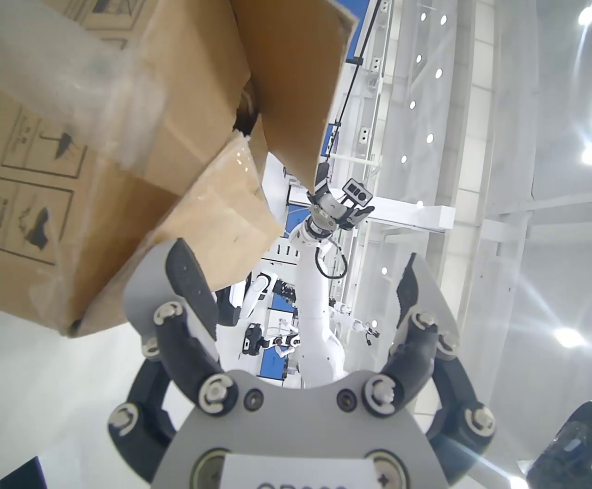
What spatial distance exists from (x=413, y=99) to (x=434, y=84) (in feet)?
1.836

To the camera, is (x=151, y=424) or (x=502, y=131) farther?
(x=502, y=131)

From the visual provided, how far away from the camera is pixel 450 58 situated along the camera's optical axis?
4.833m

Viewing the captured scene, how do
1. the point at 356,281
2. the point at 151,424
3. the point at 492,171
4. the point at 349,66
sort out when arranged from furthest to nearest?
the point at 356,281 > the point at 492,171 > the point at 349,66 > the point at 151,424

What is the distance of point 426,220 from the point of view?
5.392 metres

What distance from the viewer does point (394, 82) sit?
218.28 inches

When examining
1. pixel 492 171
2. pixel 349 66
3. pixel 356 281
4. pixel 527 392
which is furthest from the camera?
pixel 356 281

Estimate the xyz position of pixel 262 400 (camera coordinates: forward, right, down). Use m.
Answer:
(0.060, -0.011, 0.044)

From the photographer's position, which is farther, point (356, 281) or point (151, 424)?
point (356, 281)

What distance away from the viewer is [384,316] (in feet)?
21.280

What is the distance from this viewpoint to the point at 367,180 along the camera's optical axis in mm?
5900

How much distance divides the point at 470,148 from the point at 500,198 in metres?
1.285

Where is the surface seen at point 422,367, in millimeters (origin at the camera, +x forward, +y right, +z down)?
(65, 37, 37)

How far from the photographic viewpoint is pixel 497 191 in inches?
183.39

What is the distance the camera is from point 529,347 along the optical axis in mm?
3750

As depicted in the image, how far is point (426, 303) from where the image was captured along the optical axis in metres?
0.088

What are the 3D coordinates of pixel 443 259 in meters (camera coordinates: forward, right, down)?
(5.255, 3.451, 0.364)

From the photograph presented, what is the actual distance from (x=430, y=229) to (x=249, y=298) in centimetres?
506.4

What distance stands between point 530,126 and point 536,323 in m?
3.776

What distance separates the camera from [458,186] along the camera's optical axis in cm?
491.6

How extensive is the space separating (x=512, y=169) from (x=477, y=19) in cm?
350.3

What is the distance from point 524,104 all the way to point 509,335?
15.255 feet

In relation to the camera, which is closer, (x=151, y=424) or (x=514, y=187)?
(x=151, y=424)
